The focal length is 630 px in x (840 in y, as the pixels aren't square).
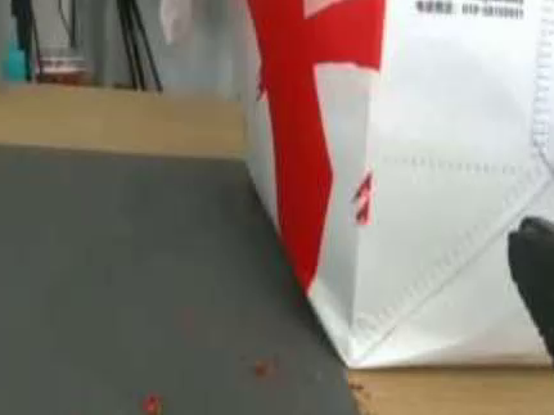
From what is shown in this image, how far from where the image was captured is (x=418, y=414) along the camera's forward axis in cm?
33.6

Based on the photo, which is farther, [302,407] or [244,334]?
[244,334]

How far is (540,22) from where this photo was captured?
341mm

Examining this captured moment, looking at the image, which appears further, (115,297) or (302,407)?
(115,297)

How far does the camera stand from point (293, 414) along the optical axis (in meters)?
0.32

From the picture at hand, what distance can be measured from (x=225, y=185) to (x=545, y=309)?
19.08 inches

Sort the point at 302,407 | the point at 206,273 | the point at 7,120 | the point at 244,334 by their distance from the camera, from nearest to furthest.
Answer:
1. the point at 302,407
2. the point at 244,334
3. the point at 206,273
4. the point at 7,120

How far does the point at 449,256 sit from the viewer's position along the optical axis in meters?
0.35

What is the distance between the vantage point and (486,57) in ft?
1.11

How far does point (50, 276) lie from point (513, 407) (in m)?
0.28

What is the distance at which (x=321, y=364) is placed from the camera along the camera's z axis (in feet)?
1.19

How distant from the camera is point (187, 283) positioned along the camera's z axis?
0.42m

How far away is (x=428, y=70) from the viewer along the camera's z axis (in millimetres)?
336

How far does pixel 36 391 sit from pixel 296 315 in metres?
0.17

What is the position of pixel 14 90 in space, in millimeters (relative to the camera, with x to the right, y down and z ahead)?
(-346, -116, 795)

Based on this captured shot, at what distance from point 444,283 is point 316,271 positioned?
0.07m

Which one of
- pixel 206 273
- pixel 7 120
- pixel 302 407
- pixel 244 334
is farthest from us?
pixel 7 120

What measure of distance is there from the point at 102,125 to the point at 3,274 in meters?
0.34

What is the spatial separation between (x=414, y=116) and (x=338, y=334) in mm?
100

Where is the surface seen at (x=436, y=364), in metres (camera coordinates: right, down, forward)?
(0.088, 0.067, 0.367)

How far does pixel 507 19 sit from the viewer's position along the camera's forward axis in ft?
1.11

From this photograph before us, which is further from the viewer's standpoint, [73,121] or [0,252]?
[73,121]

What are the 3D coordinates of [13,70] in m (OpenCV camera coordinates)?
(-0.489, -0.192, 1.119)
